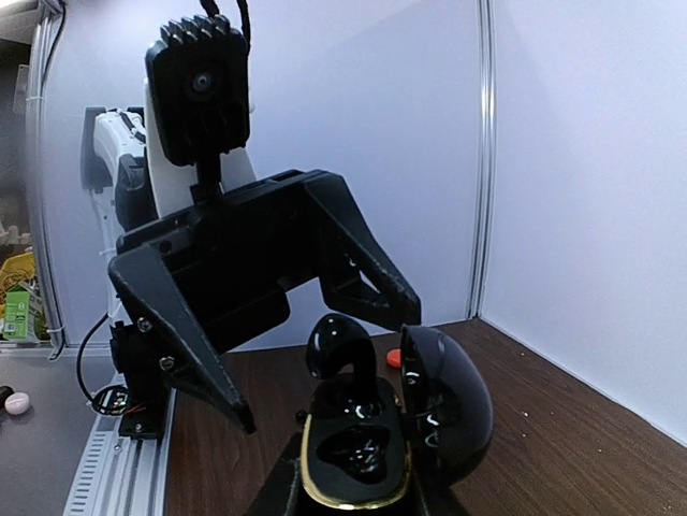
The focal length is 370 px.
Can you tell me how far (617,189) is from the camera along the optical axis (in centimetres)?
51.7

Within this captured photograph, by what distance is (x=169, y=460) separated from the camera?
38.5cm

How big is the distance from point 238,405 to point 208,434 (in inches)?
17.57

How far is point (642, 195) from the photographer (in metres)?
0.470

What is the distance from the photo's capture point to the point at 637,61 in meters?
0.430

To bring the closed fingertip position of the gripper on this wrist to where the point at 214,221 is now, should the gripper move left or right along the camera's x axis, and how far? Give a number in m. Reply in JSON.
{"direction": "left", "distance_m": 0.060}

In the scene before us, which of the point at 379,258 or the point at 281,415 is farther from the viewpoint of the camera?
the point at 281,415

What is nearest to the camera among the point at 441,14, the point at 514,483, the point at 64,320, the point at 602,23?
the point at 514,483

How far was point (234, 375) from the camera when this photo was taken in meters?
0.605

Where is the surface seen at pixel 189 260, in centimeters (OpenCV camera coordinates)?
(-7.2, 0.2, 15.4)

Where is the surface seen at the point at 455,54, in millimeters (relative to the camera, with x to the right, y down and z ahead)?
(258, -485, 761)

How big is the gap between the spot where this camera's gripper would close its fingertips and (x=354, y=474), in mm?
29

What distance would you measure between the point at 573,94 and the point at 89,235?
3.300ft

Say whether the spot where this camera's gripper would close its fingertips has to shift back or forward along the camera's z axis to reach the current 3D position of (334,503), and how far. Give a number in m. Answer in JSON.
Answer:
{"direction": "back", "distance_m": 0.035}

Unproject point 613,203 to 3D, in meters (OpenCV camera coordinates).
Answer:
(0.476, -0.093, 0.530)

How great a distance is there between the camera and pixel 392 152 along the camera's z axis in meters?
0.770

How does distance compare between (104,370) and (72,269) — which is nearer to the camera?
(104,370)

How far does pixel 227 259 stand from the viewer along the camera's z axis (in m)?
0.162

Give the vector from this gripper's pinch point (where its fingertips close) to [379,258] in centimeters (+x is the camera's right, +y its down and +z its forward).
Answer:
(1.0, -5.3, 4.2)

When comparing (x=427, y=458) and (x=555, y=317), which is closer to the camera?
(x=427, y=458)

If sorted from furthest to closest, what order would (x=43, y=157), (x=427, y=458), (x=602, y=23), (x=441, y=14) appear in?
(x=441, y=14) → (x=43, y=157) → (x=602, y=23) → (x=427, y=458)

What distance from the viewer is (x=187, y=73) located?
108 mm

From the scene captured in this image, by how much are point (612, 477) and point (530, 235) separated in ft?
1.750

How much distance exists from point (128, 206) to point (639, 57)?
2.484 ft

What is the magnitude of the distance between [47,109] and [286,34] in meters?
0.512

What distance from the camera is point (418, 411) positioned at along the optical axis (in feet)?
0.256

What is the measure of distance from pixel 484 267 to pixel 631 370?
474 mm
